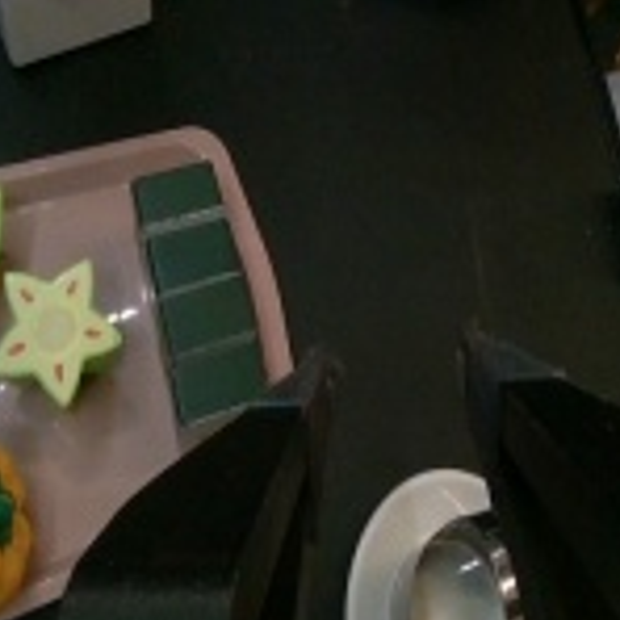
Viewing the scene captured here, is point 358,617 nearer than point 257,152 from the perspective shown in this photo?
Yes

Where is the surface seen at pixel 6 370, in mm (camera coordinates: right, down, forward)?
(-141, 21, 325)

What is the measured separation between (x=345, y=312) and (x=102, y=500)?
15.4 centimetres

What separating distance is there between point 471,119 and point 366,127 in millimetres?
80

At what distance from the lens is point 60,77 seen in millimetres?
417

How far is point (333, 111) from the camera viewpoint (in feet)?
1.457

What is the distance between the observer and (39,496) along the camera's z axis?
33.2 cm

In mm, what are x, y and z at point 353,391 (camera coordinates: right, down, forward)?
(26, 35, 384)

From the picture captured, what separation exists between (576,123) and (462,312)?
0.164 meters

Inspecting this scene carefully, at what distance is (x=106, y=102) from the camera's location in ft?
1.366

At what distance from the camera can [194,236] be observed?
358mm

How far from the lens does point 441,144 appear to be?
0.451 m

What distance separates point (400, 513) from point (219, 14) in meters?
0.277

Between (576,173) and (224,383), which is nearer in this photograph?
(224,383)

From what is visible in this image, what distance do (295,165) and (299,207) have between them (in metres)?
0.023

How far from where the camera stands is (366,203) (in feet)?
1.397

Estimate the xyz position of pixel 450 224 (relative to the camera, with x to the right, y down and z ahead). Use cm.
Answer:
(9.4, -4.3, 43.2)

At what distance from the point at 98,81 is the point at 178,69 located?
0.049 m

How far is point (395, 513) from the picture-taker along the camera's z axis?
13.82 inches

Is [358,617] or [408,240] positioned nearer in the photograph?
[358,617]

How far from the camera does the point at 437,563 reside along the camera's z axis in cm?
30.0
